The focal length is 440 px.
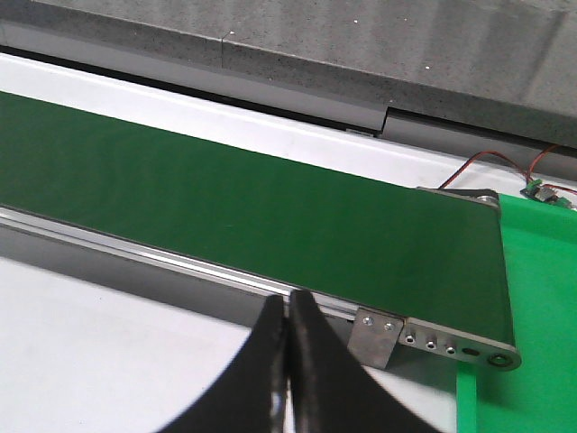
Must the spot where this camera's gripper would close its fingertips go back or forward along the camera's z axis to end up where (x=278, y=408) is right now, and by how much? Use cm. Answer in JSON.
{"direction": "back", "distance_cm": 4.8}

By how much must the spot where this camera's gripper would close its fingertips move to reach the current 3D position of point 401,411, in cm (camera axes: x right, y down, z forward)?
(1.4, -0.2, -5.1)

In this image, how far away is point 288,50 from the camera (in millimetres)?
562

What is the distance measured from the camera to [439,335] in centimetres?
31.1

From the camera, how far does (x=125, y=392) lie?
332mm

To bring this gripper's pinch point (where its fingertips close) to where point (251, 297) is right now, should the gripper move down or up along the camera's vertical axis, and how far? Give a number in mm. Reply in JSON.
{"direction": "down", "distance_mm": 40}

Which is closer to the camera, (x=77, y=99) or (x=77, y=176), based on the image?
(x=77, y=176)

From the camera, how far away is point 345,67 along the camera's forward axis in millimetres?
545

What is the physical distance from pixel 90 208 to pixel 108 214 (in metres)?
0.016

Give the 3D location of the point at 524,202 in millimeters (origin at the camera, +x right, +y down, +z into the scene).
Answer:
(257, -4, 482)

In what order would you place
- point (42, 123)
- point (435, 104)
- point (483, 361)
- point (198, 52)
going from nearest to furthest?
point (483, 361), point (42, 123), point (435, 104), point (198, 52)

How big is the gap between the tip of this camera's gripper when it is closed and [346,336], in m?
0.247

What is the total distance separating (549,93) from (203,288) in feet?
1.553

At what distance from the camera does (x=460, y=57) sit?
603 millimetres

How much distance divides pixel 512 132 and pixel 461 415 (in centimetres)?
35.4

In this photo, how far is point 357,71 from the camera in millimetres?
543

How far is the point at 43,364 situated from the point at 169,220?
5.61 inches

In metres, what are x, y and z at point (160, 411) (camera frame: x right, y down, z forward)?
(-0.091, 0.149, 0.324)

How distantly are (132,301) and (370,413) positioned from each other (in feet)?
1.178

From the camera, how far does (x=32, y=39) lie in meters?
0.647

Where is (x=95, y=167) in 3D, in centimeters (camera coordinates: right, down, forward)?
(-17.3, -3.5, 40.6)

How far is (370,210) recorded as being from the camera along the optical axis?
395mm

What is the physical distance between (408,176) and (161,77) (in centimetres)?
36.9

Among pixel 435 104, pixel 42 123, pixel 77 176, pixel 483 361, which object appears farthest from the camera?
pixel 435 104

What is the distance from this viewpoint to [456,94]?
0.525 m

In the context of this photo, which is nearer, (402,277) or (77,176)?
(402,277)

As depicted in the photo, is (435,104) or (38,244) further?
(435,104)
